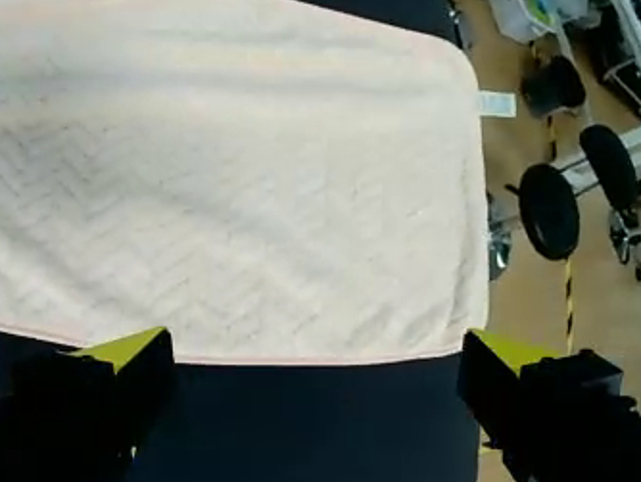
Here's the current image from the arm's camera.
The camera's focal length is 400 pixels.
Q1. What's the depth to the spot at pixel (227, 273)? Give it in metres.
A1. Roughly 0.28 metres.

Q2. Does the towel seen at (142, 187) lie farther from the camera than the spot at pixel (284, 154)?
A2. no

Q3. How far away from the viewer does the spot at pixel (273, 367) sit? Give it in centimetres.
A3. Depth: 29 centimetres.

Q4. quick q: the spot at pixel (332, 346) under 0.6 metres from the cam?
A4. yes

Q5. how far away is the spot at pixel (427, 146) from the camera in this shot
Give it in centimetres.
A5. It's about 38 centimetres away.

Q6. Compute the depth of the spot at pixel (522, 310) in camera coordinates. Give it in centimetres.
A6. Maybe 142 centimetres.

